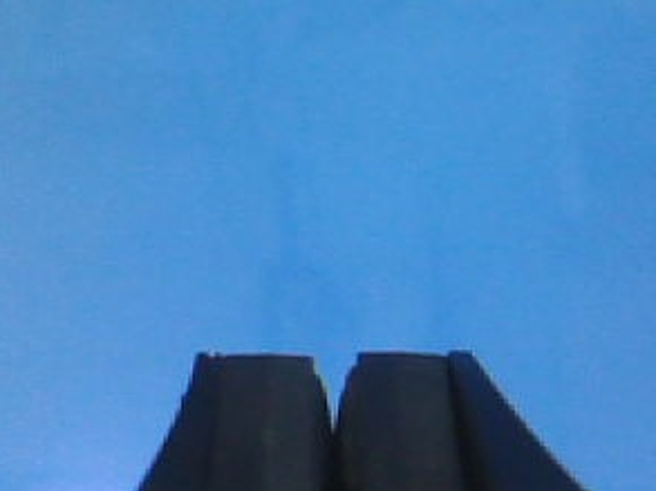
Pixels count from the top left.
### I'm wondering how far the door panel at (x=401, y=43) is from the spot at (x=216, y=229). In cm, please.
10.6

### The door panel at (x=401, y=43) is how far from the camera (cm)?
38.4

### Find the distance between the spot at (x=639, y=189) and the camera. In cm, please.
41.3

